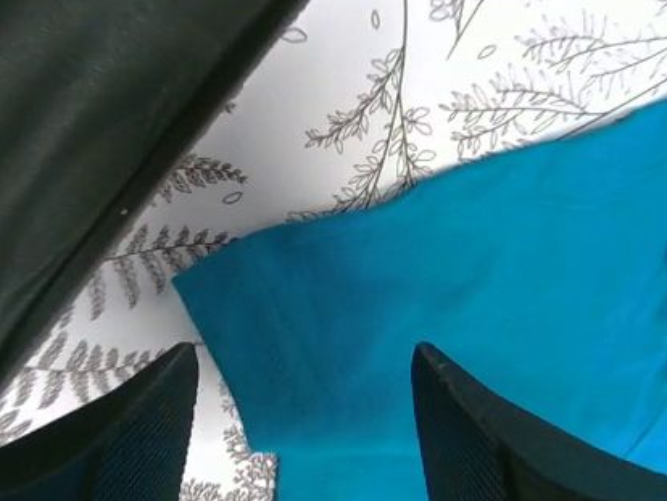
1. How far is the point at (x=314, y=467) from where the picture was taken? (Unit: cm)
Roughly 19.1 cm.
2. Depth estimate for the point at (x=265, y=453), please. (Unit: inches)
Looks like 7.3 in.
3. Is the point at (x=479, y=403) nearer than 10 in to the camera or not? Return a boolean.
true
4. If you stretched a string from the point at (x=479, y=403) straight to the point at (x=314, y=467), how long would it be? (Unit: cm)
Around 10.1 cm.
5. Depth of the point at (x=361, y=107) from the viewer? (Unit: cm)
About 16.8 cm.
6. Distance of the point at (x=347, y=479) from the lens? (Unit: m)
Depth: 0.196 m.
